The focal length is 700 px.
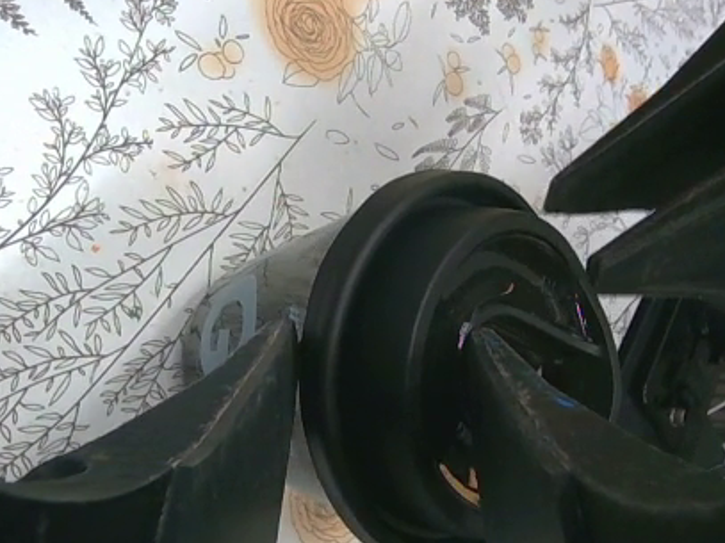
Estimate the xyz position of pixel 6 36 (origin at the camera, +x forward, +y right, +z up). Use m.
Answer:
(0.192, -0.098, 0.065)

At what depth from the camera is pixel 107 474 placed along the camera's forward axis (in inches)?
2.80

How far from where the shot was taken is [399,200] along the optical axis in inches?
5.76

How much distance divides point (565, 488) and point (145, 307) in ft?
0.551

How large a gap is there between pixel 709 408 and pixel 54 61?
1.364ft

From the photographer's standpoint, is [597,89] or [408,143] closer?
[408,143]

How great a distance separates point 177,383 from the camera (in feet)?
0.711

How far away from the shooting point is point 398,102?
286 millimetres

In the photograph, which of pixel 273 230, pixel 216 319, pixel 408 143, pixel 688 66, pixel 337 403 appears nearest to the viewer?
pixel 337 403

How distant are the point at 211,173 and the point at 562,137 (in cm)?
20.5

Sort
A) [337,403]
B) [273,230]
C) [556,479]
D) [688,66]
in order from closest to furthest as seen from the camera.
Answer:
[556,479], [337,403], [688,66], [273,230]

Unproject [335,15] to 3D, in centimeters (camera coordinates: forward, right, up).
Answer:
(26.8, -1.0, 9.9)

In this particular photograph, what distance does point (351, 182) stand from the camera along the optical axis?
267 millimetres

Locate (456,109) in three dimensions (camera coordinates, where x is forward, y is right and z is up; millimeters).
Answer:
(310, 42, 72)

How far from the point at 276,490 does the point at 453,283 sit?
53 millimetres

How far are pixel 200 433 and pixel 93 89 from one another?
0.501 feet

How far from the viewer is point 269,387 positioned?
0.114 m

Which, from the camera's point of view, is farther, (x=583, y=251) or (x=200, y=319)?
(x=583, y=251)

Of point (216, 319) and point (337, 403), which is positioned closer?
point (337, 403)

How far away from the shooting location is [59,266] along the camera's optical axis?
197mm

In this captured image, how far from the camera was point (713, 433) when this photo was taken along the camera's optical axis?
43.5cm

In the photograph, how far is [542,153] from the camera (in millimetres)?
348

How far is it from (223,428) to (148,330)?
0.429 ft
